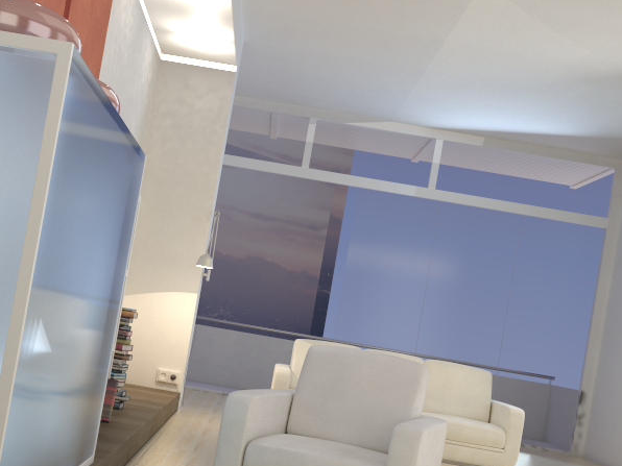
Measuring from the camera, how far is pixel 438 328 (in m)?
11.2

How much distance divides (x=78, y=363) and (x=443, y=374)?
573 centimetres

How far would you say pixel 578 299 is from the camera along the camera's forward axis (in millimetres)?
11304

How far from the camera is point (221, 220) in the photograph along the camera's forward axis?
1658cm

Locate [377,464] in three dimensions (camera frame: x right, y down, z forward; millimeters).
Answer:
(292, 1017, 4036)

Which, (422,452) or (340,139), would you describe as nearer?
(422,452)

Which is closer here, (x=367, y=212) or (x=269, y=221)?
(x=367, y=212)

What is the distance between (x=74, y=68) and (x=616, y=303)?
31.1 feet

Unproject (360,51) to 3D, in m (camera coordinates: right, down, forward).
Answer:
(0.45, -1.69, 8.85)

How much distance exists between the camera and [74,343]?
3.17m

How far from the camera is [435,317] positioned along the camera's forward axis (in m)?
11.2

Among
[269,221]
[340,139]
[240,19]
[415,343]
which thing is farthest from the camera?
[269,221]

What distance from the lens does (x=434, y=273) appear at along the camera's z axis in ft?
36.9

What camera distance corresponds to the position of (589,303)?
37.1ft

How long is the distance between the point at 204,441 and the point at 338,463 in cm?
275

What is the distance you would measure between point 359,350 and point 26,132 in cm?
265

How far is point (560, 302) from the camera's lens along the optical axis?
11.3 m

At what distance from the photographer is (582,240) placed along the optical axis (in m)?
11.4

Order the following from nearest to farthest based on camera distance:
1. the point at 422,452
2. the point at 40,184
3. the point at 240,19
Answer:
the point at 40,184 → the point at 422,452 → the point at 240,19

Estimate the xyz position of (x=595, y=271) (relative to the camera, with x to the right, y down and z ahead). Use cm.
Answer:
(339, 47, 1135)

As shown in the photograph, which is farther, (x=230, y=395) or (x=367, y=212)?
(x=367, y=212)

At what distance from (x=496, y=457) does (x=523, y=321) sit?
3565 millimetres

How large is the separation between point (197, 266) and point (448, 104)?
137 inches
